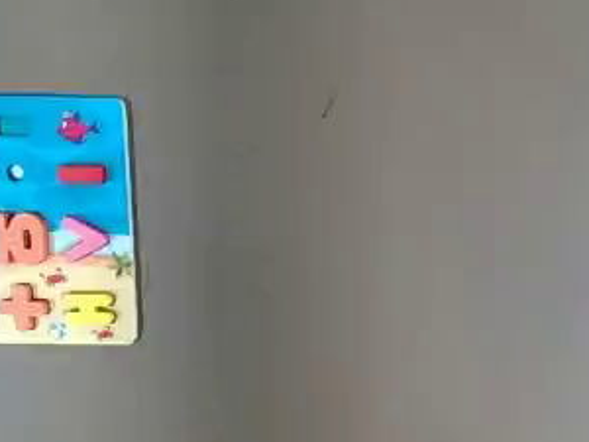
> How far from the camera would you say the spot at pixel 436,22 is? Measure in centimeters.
About 52.7 cm.
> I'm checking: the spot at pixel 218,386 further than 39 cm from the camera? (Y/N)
Y
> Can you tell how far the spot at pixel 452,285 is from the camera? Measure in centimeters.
The depth is 54.3 cm.
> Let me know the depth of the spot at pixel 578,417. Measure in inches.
Maybe 21.1 in.
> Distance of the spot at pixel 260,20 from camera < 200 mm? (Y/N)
N
